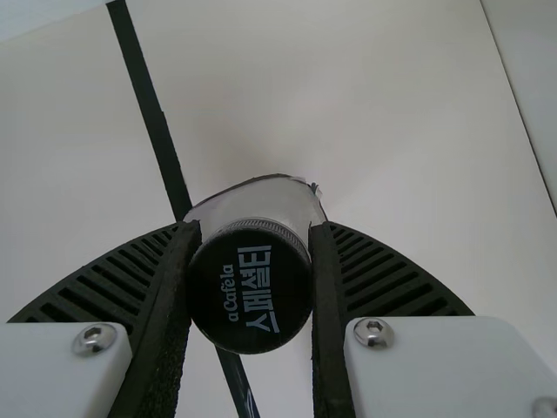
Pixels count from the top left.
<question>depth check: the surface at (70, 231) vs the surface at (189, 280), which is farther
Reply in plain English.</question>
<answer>Seen from the camera, of the surface at (70, 231) and the surface at (189, 280) the further one is the surface at (70, 231).</answer>
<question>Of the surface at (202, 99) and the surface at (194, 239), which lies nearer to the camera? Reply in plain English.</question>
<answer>Between the surface at (202, 99) and the surface at (194, 239), the one closer to the camera is the surface at (194, 239).</answer>
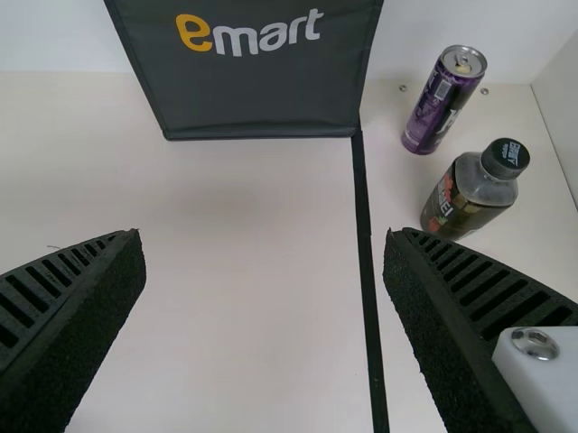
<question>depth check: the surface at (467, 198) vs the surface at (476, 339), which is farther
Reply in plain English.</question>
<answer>Seen from the camera, of the surface at (467, 198) and the surface at (476, 339) the further one is the surface at (467, 198).</answer>
